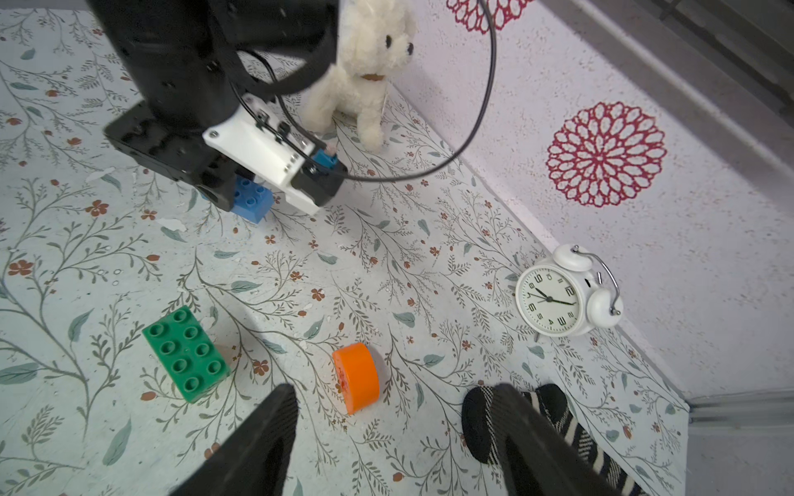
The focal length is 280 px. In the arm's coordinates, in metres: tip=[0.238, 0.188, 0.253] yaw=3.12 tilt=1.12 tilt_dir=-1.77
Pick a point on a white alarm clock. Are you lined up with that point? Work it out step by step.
White alarm clock: at (563, 298)
Going straight down, the gripper lands at: (311, 437)
Offset right in the image ≈ 0.321 m
Offset up in the image ≈ 0.163 m
Image right, in the arm's axes = (cos(yaw), sin(yaw)) = (cos(3.12), sin(3.12)) = (-1.000, 0.022)
Image up, in the arm's axes = (-sin(yaw), cos(yaw)) = (-0.022, -1.000)
Move = offset right × image right + offset up × image up = 0.321 × (-1.000, 0.022) + 0.163 × (-0.022, -1.000) = (-0.325, -0.156) m
Goal = tip + move = (0.238, 0.188) + (-0.325, -0.156) = (-0.087, 0.032) m
Distance to move = √((-0.325)² + (-0.156)²) = 0.361 m
Lined up (within 0.02 m)? 0.361 ≥ 0.02, so no
